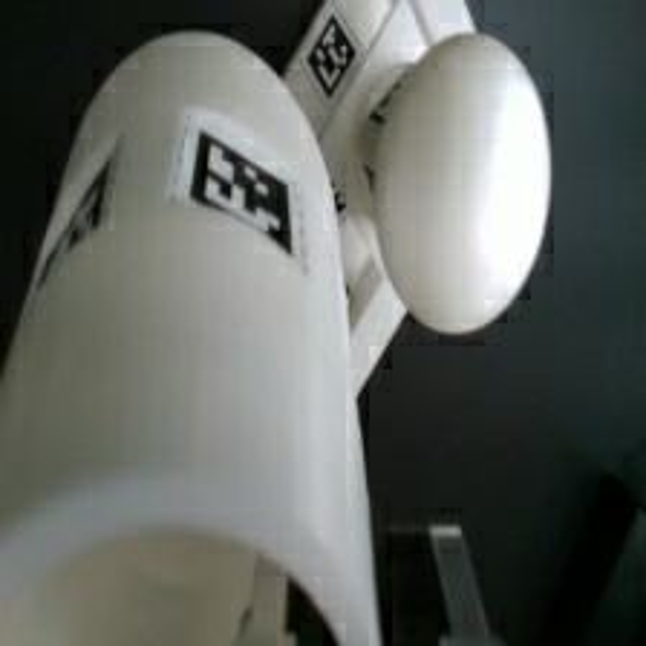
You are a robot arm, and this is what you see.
### To pick up the white bulb at 462,160, how wide is it across?
A. 1.4 inches
B. 2.1 inches
B

### Can you tell how far the white bulb at 462,160 is from the camera?
A. 5.5 inches
B. 2.5 inches
C. 26.7 inches
D. 12.1 inches
A

